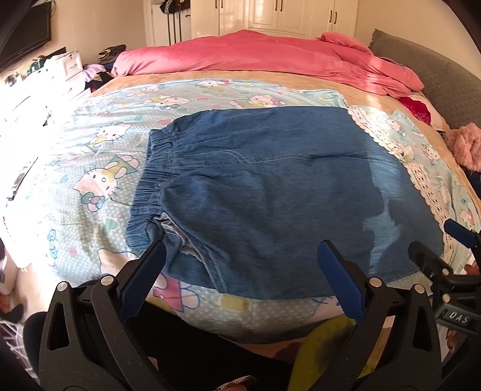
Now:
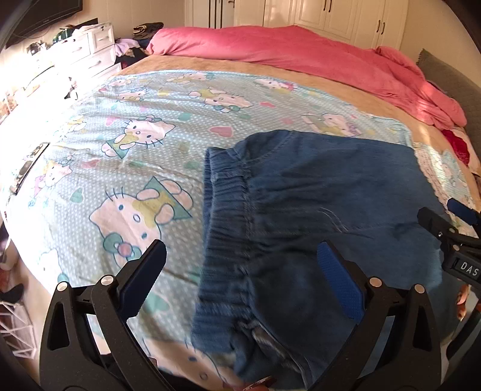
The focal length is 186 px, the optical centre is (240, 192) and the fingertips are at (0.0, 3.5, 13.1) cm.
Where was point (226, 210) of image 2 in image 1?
[156, 159]
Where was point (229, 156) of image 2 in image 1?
[163, 132]
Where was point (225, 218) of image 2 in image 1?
[154, 163]
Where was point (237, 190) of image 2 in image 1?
[165, 149]
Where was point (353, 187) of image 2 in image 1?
[261, 136]
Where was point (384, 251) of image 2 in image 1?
[292, 175]
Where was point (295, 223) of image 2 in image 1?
[202, 160]
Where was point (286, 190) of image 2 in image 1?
[198, 142]
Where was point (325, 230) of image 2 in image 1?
[229, 162]
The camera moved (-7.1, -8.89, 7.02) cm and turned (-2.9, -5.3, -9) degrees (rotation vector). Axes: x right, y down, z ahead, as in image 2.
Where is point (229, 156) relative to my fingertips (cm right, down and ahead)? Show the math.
In image 1: (163, 132)
Lens distortion: too large to triangulate
Depth ≈ 21.1 cm
Right of the camera = (x - centre x) × depth / focal length = (229 - 240) × 21.1 / 186 = -1.2 cm
Down from the camera = (y - centre y) × depth / focal length = (156 - 192) × 21.1 / 186 = -4.1 cm
Offset = (right, down, depth) - fingertips = (-1.2, -4.1, 21.1) - (0.0, 3.5, 13.1) = (-1.2, -7.6, 8.0) cm
Is that point where the fingertips would close? no
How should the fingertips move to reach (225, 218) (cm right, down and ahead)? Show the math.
In image 1: (154, 163)
Lens distortion: too large to triangulate
Depth ≈ 16.2 cm
Right of the camera = (x - centre x) × depth / focal length = (225 - 240) × 16.2 / 186 = -1.3 cm
Down from the camera = (y - centre y) × depth / focal length = (218 - 192) × 16.2 / 186 = 2.3 cm
Offset = (right, down, depth) - fingertips = (-1.3, 2.3, 16.2) - (0.0, 3.5, 13.1) = (-1.3, -1.2, 3.1) cm
Is that point where the fingertips would close? no
